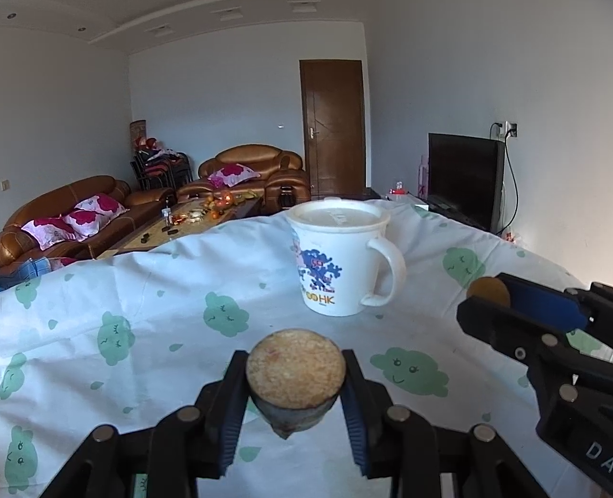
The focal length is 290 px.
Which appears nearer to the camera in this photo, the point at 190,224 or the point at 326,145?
the point at 190,224

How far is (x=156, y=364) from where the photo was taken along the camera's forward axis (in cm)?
21.4

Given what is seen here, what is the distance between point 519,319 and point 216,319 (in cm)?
26.0

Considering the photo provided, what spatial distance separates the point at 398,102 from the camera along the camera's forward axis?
277.5cm

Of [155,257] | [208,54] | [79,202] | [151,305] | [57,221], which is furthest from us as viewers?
[208,54]

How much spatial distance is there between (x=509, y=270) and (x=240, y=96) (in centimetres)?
423.9

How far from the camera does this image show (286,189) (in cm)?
317.1

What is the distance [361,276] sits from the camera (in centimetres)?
26.2

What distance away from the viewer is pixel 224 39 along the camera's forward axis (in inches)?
132.25

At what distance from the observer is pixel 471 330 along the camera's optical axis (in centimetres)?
11.2

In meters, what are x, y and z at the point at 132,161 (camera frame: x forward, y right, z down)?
(3.562, -2.476, -1.339)

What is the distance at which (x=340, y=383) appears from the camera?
0.092m

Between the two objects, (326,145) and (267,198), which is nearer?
(267,198)

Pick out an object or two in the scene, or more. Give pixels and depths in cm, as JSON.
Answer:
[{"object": "tablecloth", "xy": [63, 340], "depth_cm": 22.1}]

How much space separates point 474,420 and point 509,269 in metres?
0.177

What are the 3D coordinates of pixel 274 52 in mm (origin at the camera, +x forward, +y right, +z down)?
(3489, -417, -2846)

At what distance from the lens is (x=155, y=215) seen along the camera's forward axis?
275.6cm

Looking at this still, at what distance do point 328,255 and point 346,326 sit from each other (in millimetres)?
70
